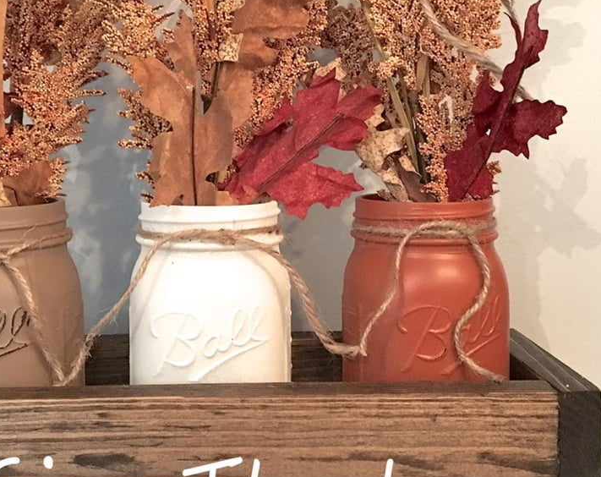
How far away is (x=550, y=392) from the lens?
1.66 feet

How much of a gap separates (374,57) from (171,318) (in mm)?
222

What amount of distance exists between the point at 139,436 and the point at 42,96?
0.21 metres

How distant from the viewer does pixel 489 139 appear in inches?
21.4

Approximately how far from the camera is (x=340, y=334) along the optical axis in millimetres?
694

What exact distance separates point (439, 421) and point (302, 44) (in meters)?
0.24

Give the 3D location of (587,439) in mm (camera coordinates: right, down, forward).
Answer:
(154, 108, 505)

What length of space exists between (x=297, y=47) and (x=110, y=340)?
0.88 ft

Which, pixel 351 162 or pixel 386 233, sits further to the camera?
pixel 351 162

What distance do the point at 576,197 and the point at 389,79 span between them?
0.89ft

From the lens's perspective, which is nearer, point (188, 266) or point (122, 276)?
point (188, 266)

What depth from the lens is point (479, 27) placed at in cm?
54

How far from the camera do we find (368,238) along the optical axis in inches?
22.4

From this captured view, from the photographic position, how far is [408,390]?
50 cm

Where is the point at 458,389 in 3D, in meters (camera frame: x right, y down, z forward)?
(0.09, 0.08, 0.51)

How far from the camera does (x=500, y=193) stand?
29.8 inches

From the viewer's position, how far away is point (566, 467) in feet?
1.66

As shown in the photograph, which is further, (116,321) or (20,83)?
(116,321)

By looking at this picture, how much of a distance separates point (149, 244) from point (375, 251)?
14cm

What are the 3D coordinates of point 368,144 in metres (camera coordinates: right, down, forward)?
(0.04, -0.06, 0.56)
